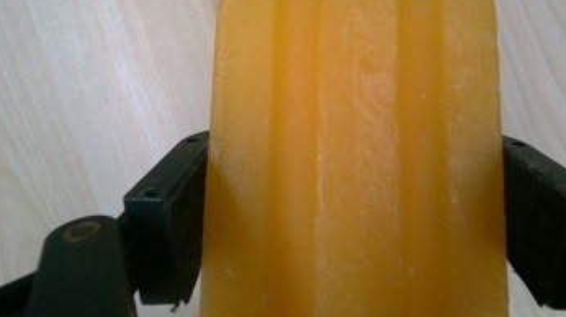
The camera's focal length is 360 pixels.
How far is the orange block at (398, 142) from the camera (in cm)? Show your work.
True size ≈ 6.2 cm
Endpoints: (211, 142), (501, 142)
Apparent size = 501 − 211 = 290 px
Distance from the camera = focal length × true size ÷ apparent size = 360 × 6.2 ÷ 290 = 7.7 cm
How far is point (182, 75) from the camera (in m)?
0.181
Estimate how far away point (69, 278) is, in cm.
5.1
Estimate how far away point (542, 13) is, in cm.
19.5
